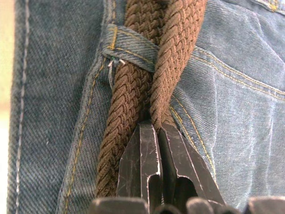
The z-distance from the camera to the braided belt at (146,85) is 8.6 centimeters.
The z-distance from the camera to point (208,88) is 11.3 centimeters.
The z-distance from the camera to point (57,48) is 7.9 centimeters.
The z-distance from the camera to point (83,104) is 8.8 centimeters.
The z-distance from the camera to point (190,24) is 8.2 centimeters.
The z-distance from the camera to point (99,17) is 8.7 centimeters.
